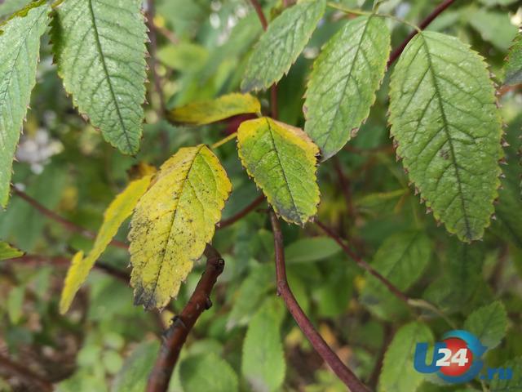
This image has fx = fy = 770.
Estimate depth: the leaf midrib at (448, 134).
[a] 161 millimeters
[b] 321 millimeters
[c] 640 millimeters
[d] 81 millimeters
[a] 161 millimeters
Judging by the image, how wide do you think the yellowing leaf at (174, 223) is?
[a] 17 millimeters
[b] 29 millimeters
[a] 17 millimeters
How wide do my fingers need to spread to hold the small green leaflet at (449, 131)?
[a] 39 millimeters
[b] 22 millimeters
[b] 22 millimeters
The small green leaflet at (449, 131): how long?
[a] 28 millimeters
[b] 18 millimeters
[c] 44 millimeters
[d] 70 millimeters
[c] 44 millimeters
